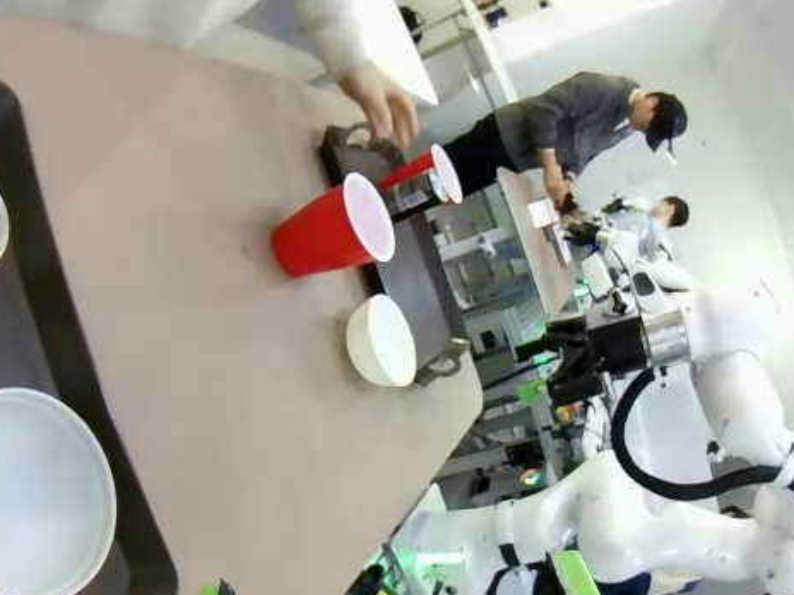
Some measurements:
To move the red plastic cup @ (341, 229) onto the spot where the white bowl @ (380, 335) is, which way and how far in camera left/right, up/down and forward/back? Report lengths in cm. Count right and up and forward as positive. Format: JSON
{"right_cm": 4.7, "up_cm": -10.3, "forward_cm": 14.4}
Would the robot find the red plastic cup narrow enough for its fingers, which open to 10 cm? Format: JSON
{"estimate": true}
